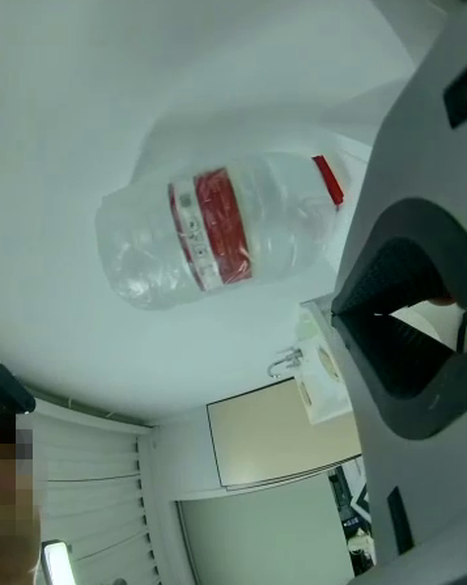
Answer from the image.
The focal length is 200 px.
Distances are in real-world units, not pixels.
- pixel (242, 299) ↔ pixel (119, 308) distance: 47.5 centimeters
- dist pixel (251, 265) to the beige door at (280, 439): 181.9 centimeters
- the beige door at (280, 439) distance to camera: 147.1 centimeters
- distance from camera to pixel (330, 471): 162.2 centimeters
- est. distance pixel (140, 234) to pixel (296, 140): 39.8 centimeters
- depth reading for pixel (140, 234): 28.7 centimeters
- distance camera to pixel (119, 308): 67.7 centimeters
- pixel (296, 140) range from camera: 39.1 centimeters
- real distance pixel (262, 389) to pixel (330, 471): 141.0 centimeters
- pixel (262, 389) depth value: 180.4 centimeters
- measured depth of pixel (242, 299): 78.4 centimeters
